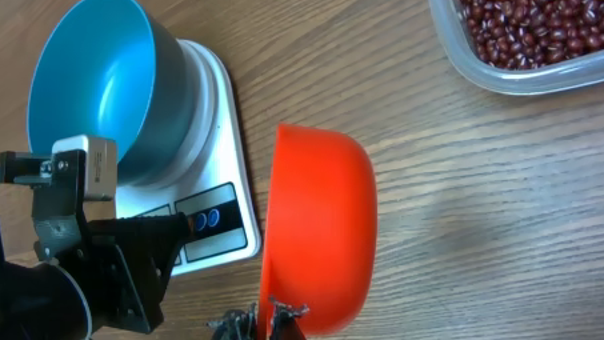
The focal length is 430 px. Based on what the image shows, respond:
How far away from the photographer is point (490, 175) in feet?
0.93

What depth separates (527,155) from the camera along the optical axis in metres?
0.28

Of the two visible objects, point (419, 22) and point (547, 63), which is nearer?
point (547, 63)

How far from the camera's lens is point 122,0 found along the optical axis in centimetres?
33.4

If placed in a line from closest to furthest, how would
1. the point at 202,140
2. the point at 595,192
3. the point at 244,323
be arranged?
the point at 244,323, the point at 595,192, the point at 202,140

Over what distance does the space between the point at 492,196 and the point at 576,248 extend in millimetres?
52

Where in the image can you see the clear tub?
(454,46)

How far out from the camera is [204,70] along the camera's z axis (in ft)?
1.20

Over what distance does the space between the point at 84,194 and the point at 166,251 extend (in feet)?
0.29

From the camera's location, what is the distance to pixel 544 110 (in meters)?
0.28

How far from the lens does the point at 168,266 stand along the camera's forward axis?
12.62 inches

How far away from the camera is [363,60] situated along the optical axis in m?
0.34

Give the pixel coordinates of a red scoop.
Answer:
(312, 231)

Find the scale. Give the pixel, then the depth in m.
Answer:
(214, 210), 0.360 m

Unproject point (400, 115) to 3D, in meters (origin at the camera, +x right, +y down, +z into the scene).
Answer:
(0.070, -0.039, 0.318)

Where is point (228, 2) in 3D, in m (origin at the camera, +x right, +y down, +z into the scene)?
(-0.071, -0.162, 0.414)

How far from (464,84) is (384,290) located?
0.492 ft

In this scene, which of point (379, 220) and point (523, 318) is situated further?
point (379, 220)

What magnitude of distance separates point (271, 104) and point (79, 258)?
19.5 cm

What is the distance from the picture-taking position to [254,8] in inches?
15.67
